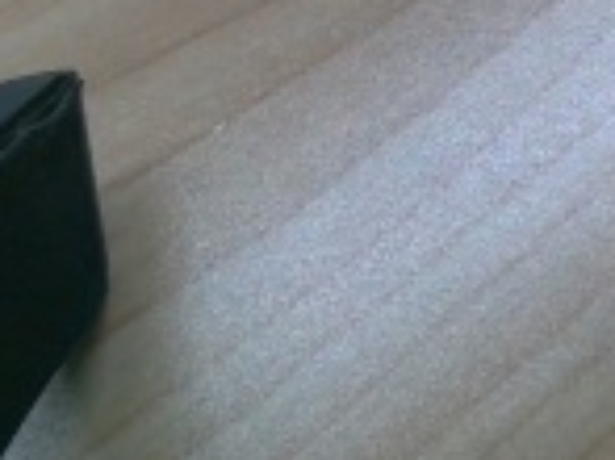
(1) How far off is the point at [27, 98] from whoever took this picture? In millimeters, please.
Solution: 83mm
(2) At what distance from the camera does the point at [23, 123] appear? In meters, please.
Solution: 0.081m
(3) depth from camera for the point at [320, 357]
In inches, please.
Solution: 3.9in
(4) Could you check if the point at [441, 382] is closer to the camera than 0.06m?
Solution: No
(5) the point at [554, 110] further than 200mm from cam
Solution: No
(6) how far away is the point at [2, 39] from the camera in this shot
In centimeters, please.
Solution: 11.5cm
